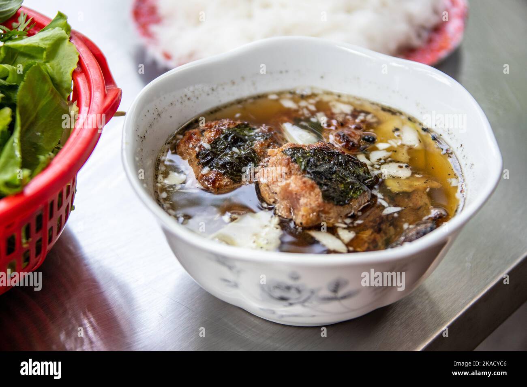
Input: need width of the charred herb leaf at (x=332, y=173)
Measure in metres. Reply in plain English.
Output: Just about 0.019 m.
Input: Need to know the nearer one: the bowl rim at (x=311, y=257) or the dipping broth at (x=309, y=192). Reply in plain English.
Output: That would be the bowl rim.
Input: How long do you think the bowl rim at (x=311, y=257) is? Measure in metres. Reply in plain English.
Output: Looks like 0.131 m.
